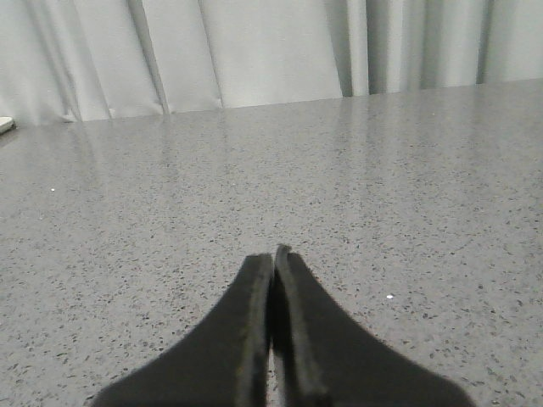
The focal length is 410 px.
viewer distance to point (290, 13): 62 centimeters
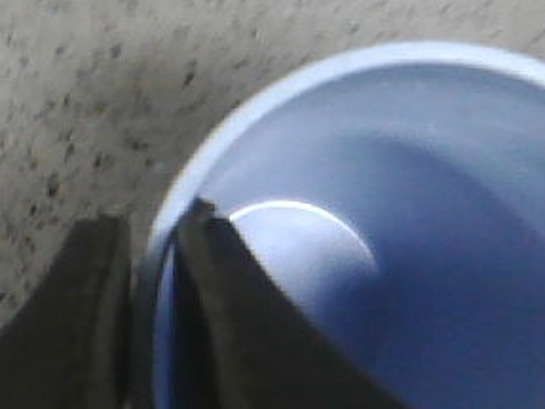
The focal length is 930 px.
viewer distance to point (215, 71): 24 centimeters
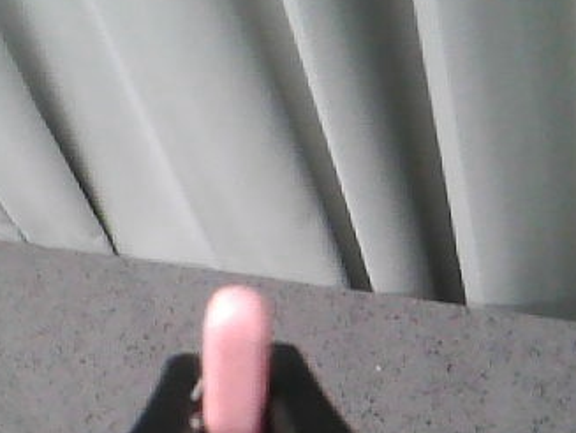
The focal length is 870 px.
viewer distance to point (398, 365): 50 centimeters
